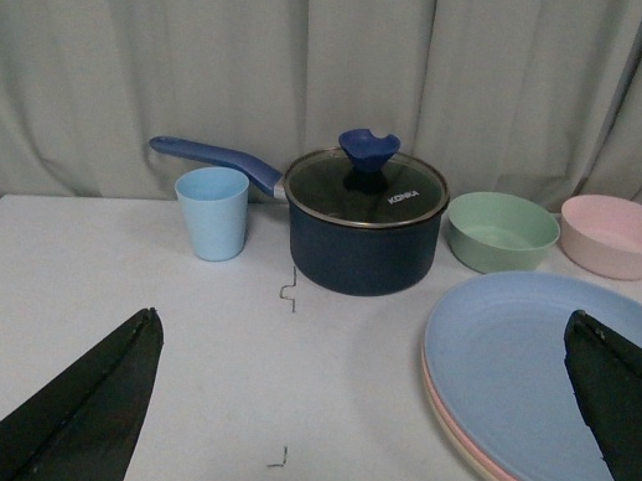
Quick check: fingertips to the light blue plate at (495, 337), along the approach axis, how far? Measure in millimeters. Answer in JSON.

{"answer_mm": 244}

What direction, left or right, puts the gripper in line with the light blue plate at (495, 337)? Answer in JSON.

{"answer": "right"}

